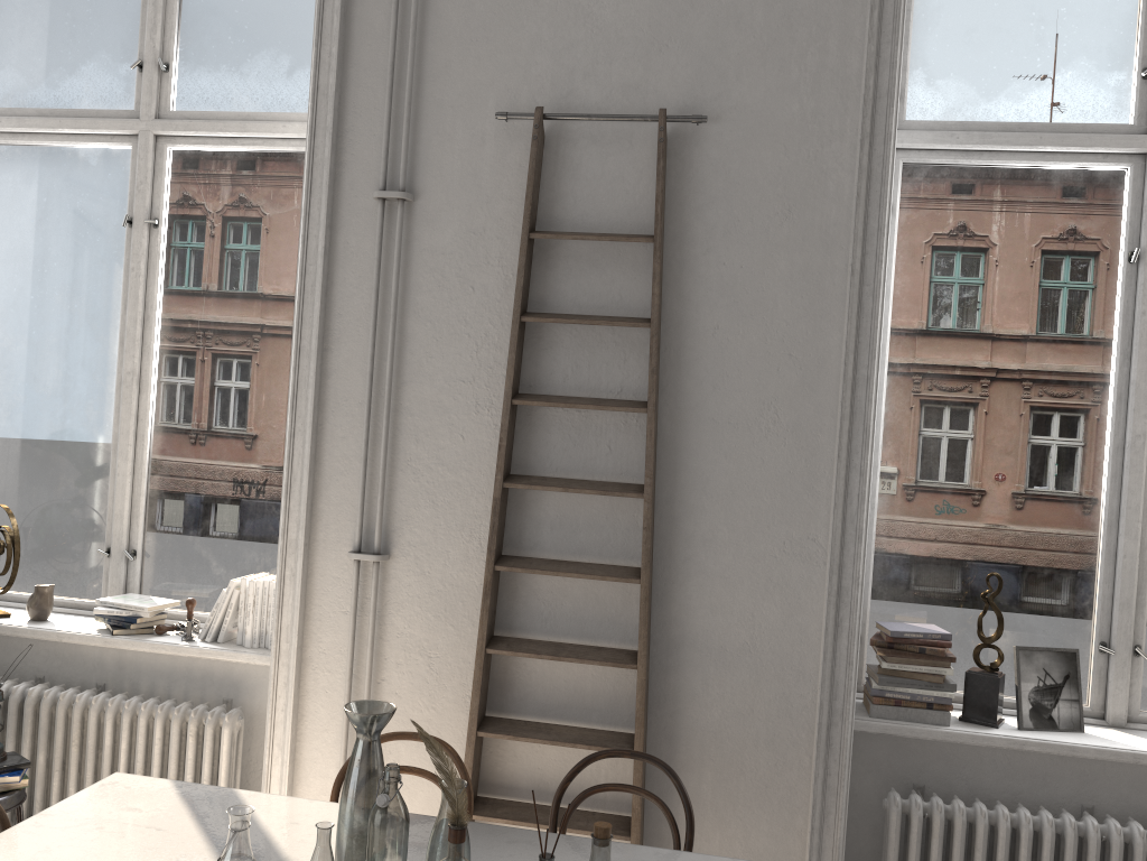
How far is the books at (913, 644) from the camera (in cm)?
327.0
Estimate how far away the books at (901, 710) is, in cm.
326.1
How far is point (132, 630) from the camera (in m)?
3.729
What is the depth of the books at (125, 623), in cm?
373.5
